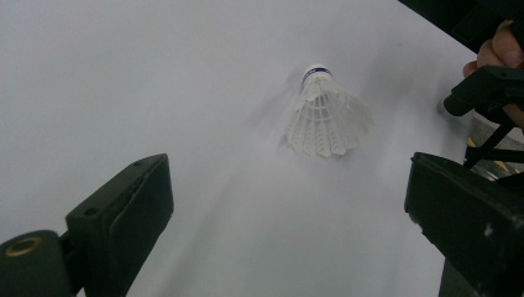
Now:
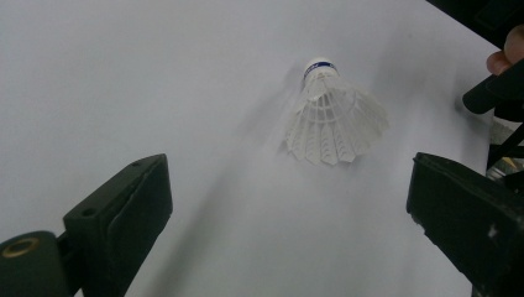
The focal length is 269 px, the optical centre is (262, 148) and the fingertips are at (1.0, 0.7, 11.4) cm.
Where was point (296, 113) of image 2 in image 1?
[295, 111]
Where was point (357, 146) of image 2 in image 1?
[348, 141]
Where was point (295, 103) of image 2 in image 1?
[295, 102]
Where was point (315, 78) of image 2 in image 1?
[313, 82]
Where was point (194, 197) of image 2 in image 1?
[199, 190]
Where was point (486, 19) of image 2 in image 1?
[461, 33]
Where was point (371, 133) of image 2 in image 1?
[359, 130]
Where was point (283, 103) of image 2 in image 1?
[285, 102]
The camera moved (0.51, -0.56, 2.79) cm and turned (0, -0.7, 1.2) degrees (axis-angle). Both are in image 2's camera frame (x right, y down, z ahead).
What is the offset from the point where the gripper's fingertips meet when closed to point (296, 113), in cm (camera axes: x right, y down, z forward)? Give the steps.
Match in image 1: (295, 111)
Lens distortion: small
With the camera's turn undone = (295, 111) rotated by (0, 0.7, -1.2) degrees = (298, 110)
Shift in y = 110 - 113 = -3 px, too small to triangulate
Estimated depth: about 20.1 cm
Right of the camera = (x - centre x) * depth / focal length = (296 - 262) * 20.1 / 269 = 2.5 cm
Down from the camera = (y - centre y) * depth / focal length = (113 - 148) * 20.1 / 269 = -2.6 cm
From the fingertips = (right, down, depth) - fingertips = (2.5, -2.6, 20.1) - (1.0, 0.7, 11.4) = (1.5, -3.3, 8.7) cm
Between the fingers? no
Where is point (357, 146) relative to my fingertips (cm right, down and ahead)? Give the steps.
Match in image 1: (348, 141)
Lens distortion: small
With the camera's turn undone = (348, 141) rotated by (0, 0.7, -1.2) degrees = (351, 139)
Shift in y = 139 - 146 = -7 px, too small to triangulate
Estimated depth: about 18.7 cm
Right of the camera = (x - centre x) * depth / focal length = (357 - 262) * 18.7 / 269 = 6.6 cm
Down from the camera = (y - centre y) * depth / focal length = (146 - 148) * 18.7 / 269 = -0.1 cm
From the fingertips = (right, down, depth) - fingertips = (6.6, -0.1, 18.7) - (1.0, 0.7, 11.4) = (5.6, -0.8, 7.3) cm
Between the fingers? no
